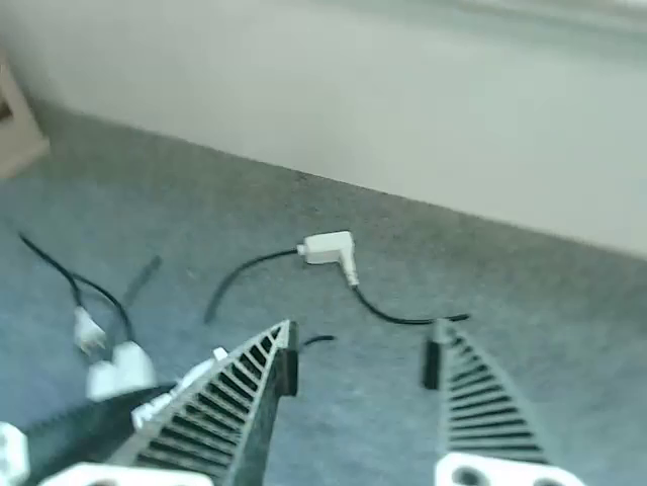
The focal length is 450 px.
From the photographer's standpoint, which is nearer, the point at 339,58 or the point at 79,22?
the point at 339,58

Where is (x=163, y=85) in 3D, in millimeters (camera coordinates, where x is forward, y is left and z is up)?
(588, 221, 203)

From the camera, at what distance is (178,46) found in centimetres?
53.6

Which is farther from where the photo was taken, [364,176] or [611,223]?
[364,176]

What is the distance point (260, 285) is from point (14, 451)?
30.4 centimetres

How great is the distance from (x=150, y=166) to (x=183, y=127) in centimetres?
8.1

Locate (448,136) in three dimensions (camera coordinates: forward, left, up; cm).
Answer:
(48.0, -11.9, 11.3)

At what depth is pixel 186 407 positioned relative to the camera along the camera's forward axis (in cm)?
9.0

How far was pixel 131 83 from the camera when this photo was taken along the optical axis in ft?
1.99

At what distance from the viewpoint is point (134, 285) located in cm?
46.0

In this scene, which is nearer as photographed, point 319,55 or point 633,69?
point 633,69

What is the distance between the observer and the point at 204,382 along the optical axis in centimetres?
9.6

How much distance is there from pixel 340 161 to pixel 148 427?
500mm

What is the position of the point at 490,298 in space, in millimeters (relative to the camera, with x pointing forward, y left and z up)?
(462, -158, -55)

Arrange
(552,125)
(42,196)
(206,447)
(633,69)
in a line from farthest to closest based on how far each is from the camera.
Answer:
(42,196) → (552,125) → (633,69) → (206,447)

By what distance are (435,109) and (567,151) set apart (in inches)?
5.23

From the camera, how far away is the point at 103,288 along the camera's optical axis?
45.6cm

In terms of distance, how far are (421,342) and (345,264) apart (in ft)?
0.36

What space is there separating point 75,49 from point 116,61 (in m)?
0.07

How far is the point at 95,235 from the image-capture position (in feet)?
1.64

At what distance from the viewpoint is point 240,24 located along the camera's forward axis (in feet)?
1.59

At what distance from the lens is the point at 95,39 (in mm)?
579

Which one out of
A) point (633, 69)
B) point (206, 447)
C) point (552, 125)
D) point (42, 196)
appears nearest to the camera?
point (206, 447)
